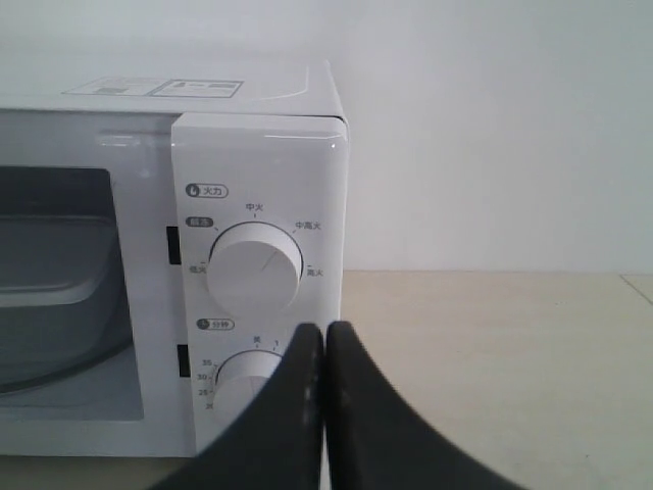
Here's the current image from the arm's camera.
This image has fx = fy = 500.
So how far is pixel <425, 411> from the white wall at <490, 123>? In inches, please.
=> 12.4 inches
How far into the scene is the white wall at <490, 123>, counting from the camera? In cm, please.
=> 55.7 centimeters
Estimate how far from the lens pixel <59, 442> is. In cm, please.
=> 34.1 centimeters
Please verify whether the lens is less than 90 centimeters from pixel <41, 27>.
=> yes
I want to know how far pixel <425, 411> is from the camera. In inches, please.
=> 16.5 inches
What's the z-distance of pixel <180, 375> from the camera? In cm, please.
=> 31.4 centimeters
